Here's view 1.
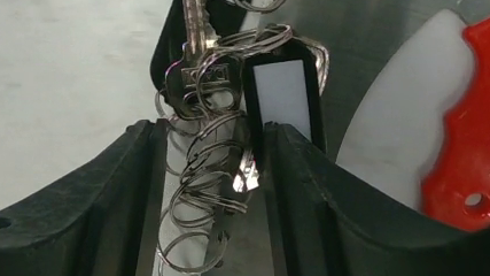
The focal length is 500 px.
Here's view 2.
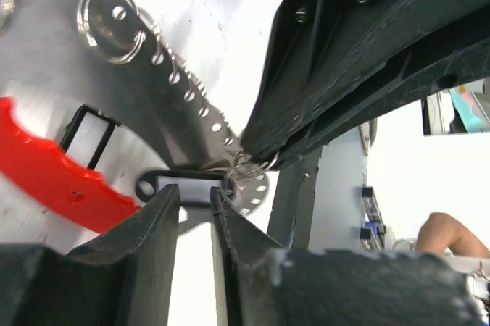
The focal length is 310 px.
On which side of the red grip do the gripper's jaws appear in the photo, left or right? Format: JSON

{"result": "right"}

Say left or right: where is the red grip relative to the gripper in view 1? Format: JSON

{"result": "right"}

